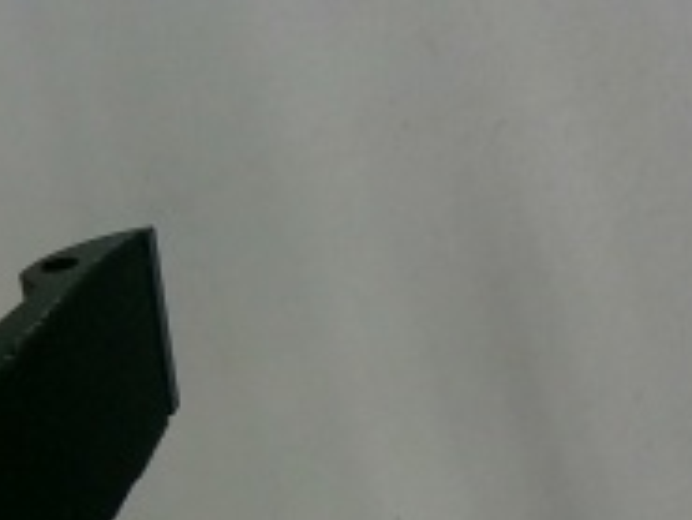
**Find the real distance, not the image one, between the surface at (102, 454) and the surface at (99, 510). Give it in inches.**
0.2 inches

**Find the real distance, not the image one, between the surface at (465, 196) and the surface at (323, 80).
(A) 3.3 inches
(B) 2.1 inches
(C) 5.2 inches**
B

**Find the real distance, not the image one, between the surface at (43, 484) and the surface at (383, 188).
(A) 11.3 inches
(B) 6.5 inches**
B

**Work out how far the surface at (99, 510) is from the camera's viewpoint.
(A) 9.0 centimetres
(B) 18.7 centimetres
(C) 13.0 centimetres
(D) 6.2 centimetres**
A

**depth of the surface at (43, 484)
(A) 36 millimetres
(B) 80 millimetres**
B

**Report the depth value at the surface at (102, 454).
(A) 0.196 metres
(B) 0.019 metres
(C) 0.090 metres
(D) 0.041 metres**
C

